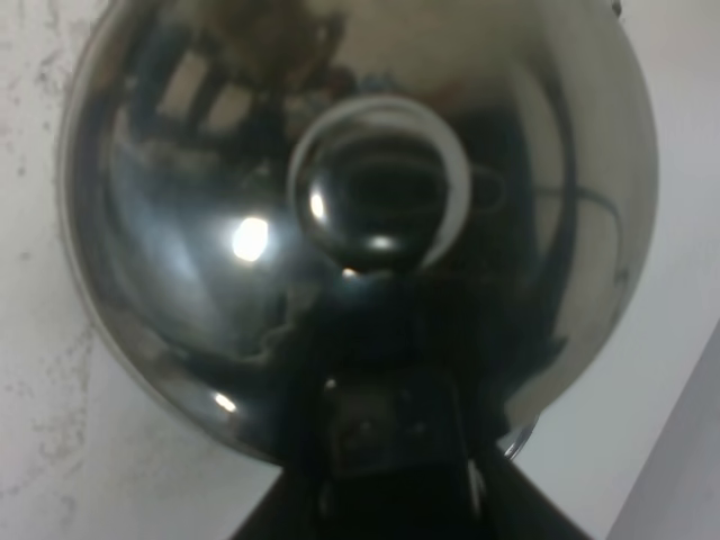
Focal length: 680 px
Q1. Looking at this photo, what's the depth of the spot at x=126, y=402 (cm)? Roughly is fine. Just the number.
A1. 24

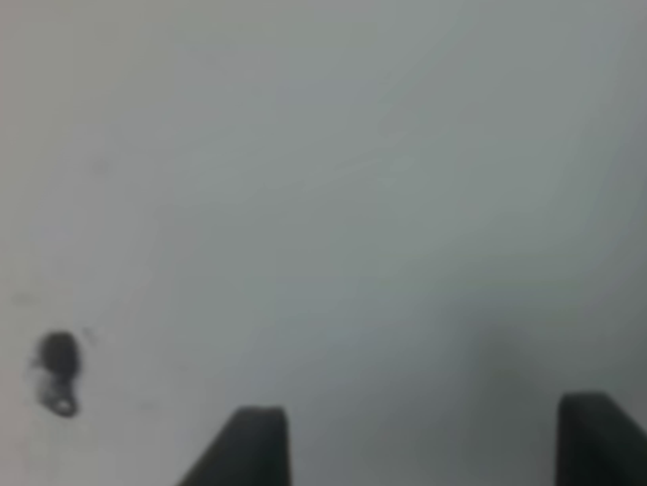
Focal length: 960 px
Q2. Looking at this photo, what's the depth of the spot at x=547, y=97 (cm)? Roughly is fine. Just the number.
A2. 27

